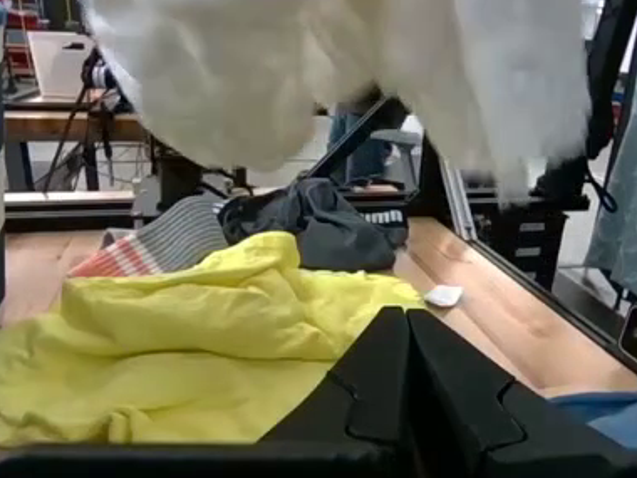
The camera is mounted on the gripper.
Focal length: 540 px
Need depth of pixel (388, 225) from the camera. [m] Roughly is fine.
0.76 meters

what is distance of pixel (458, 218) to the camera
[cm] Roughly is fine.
80 centimeters

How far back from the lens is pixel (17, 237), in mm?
752 millimeters

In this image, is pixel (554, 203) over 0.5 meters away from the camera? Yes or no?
yes

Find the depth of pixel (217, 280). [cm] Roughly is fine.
47 centimeters

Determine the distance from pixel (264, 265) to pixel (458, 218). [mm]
404 millimeters

